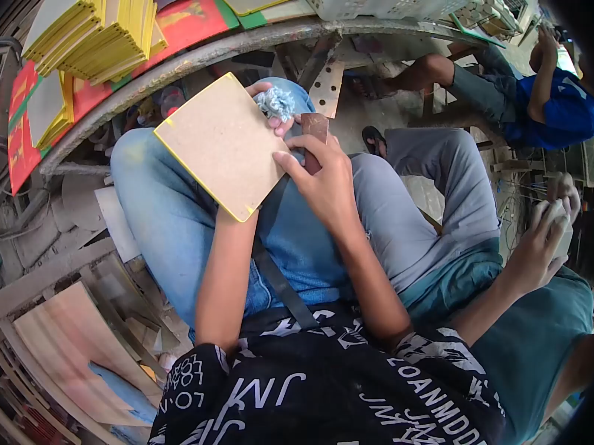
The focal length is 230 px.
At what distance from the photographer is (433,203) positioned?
3.696 feet

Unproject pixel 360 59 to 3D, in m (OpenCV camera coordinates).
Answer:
(0.217, -0.525, 0.580)

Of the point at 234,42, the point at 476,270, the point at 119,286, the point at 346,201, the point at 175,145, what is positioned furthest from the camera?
the point at 119,286

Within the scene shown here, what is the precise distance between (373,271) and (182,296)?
0.274 meters

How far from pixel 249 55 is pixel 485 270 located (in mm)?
869

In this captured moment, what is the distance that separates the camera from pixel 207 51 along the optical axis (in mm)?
276

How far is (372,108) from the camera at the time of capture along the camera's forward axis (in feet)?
3.102

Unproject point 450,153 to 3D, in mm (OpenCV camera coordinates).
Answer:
(445, -200, 525)

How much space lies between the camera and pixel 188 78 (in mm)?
497

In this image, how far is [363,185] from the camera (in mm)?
477

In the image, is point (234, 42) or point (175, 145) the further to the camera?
point (234, 42)

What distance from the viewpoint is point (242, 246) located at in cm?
28.3

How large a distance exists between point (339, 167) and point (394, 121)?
3.204 feet

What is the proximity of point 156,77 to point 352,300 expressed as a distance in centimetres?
50.5

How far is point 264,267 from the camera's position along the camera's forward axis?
0.346m

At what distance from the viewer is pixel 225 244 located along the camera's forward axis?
0.267 meters

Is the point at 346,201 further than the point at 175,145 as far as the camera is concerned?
Yes

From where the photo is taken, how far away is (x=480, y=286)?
1.255 ft

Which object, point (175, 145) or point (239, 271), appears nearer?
point (175, 145)

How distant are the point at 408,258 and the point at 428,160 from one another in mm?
381

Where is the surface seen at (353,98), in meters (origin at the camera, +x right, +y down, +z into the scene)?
(0.261, -0.556, 0.899)

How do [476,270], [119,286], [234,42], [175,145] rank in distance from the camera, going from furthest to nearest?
[119,286]
[476,270]
[234,42]
[175,145]

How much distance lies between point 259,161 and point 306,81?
0.431 metres
